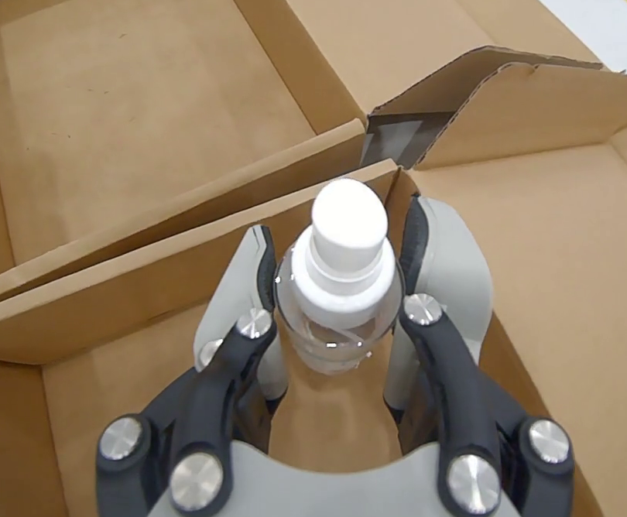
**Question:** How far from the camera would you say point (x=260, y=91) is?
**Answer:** It's about 26.3 centimeters away.

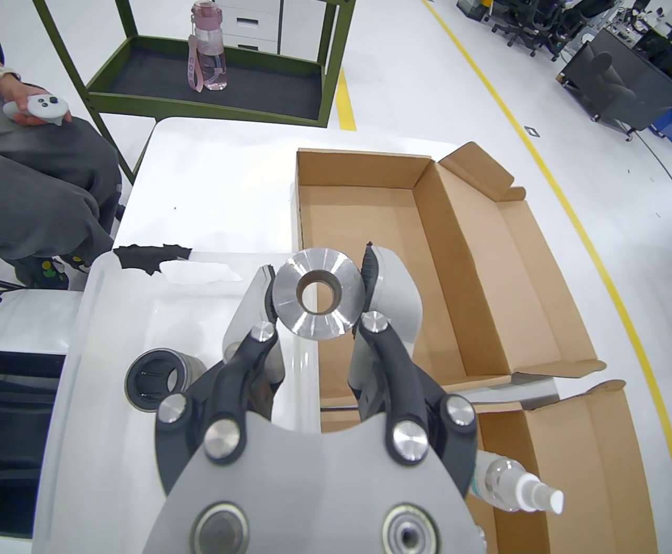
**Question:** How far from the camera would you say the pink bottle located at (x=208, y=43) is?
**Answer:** It's about 64.9 centimeters away.

